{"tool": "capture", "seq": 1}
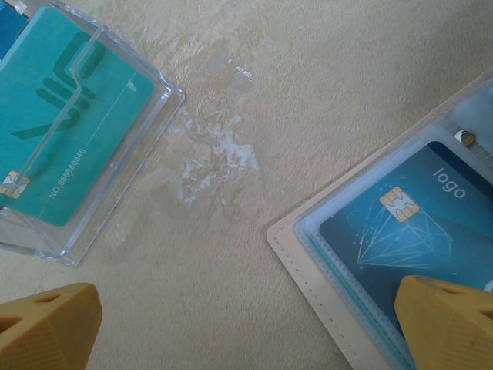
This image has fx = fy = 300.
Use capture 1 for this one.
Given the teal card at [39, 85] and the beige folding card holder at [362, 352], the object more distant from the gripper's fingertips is the teal card.
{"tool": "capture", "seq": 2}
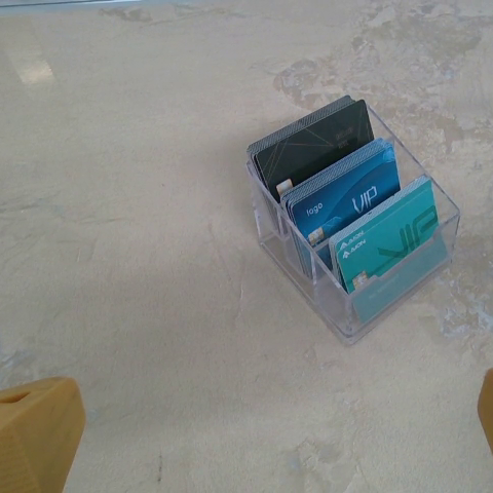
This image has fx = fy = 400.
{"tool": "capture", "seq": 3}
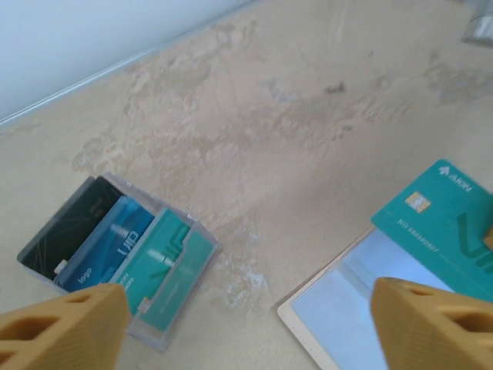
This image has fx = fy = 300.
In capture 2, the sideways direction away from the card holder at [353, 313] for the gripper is left.
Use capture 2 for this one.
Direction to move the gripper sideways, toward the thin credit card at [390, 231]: right.
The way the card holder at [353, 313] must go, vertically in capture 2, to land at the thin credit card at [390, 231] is up.
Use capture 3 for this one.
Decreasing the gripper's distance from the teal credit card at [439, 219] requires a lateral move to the right.
